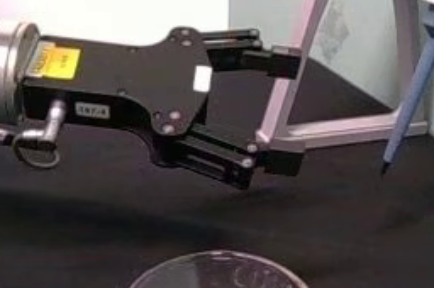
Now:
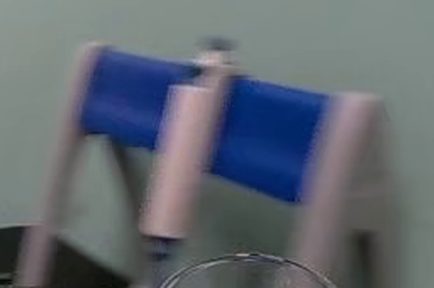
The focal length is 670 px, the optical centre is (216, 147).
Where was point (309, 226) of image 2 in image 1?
out of view
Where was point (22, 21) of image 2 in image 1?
out of view
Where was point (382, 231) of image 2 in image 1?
out of view
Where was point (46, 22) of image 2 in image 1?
out of view
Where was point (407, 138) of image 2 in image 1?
out of view
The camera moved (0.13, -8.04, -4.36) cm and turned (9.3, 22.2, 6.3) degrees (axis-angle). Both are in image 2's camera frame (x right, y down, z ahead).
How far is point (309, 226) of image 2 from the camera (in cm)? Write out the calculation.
Same point in image 1: out of view, so can't triangulate
Depth ≈ 38.3 cm
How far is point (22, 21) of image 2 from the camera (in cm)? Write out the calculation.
Same point in image 1: out of view, so can't triangulate
Depth ≈ 86.8 cm
